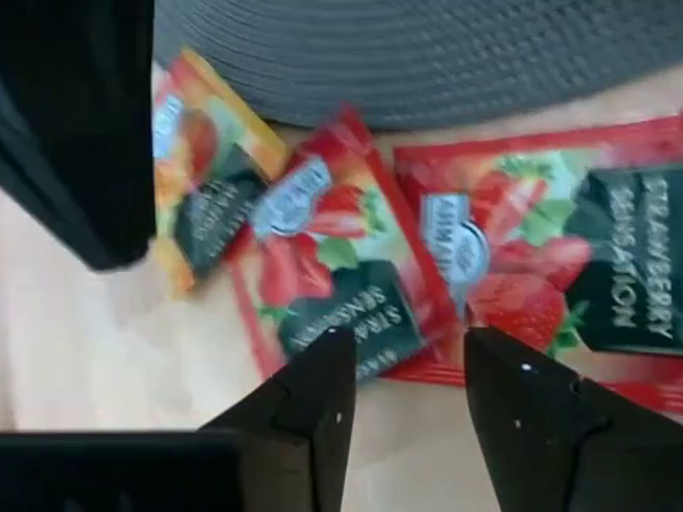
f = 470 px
Work out how far the surface at x=606, y=338 is from the camera's viewpoint. [centimetres] Just the number. 10.2
What's the camera depth reading for the surface at x=223, y=170? [centimetres] Just the number. 16.5
From the camera's viewpoint, is the surface at x=334, y=358 closer in than the surface at x=357, y=332? yep
depth from camera for the surface at x=325, y=238
[centimetres] Just the number. 14.0
Need depth of the surface at x=275, y=180 from the camera. [centimetres] Just the number. 15.2
